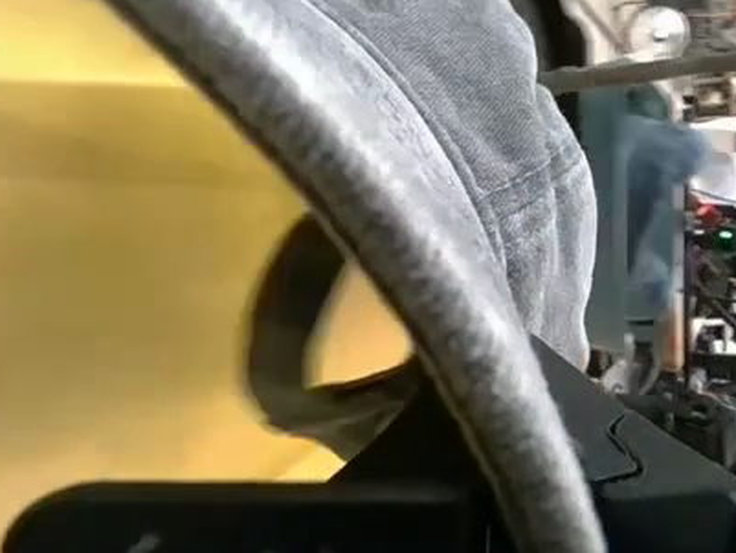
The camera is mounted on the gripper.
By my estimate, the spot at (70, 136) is 20 cm from the camera.
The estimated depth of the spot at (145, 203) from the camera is 22 cm.
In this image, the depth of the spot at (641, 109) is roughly 43 cm.
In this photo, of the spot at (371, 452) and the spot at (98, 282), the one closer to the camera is the spot at (371, 452).
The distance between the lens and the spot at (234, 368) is 25 cm.
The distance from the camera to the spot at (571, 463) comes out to 6 cm.
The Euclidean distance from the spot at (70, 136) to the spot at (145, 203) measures 3 cm.
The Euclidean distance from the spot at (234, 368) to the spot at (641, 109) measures 36 cm.
